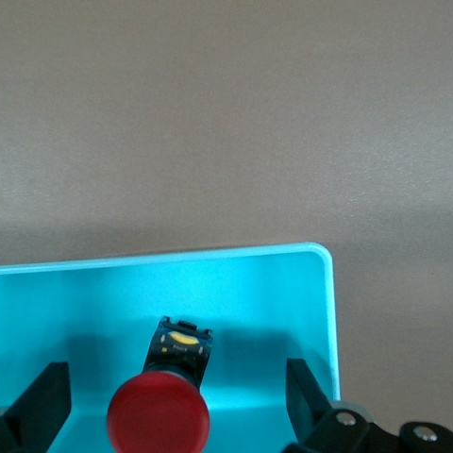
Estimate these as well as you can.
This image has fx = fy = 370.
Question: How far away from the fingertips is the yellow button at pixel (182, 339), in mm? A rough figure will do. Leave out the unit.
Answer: 13

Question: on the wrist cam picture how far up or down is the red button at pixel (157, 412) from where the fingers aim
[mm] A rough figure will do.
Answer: down by 1

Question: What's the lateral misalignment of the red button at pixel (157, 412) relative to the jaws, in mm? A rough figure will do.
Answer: left by 6

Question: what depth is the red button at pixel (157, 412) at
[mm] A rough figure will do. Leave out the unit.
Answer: 132

